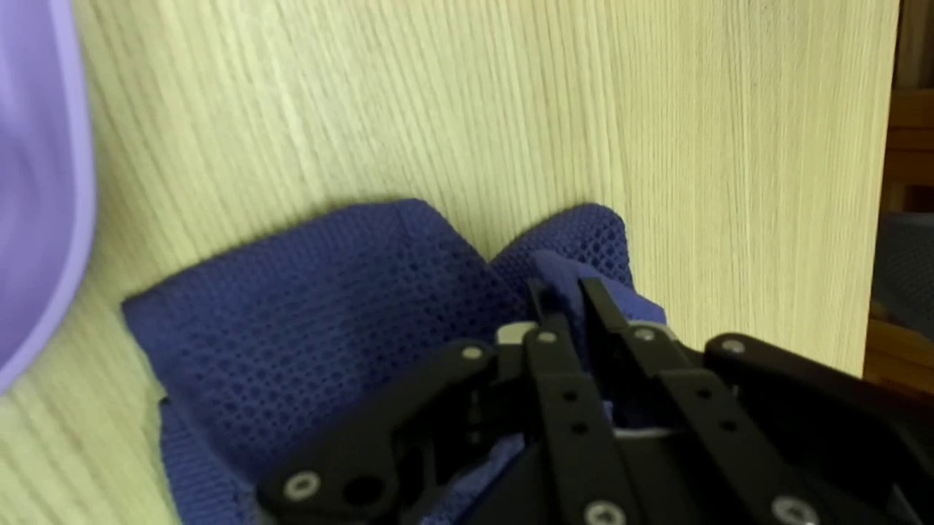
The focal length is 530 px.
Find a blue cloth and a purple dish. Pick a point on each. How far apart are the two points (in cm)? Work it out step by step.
Blue cloth: pixel (287, 325), depth: about 16.5 cm
Purple dish: pixel (47, 159), depth: about 12.5 cm
Difference in the image plane: about 6.1 cm
Depth difference = 16.5 - 12.5 = 4.0 cm
Distance = sqrt(difference in the image plane^2 + depth difference^2) = sqrt(6.1^2 + 4.0^2) = 7.3 cm
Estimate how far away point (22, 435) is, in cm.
14.4
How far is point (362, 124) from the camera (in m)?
0.172
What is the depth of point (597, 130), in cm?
22.9
